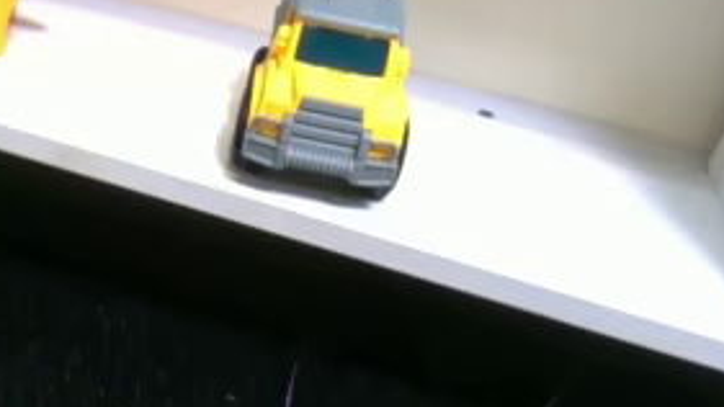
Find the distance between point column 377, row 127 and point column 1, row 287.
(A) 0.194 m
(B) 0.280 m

A

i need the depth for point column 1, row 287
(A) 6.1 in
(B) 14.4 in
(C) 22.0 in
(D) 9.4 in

B

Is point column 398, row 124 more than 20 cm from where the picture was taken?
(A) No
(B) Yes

B

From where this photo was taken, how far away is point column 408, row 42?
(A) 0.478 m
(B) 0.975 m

A

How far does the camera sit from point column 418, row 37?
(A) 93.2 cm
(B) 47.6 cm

B

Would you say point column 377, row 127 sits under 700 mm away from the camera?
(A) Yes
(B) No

A

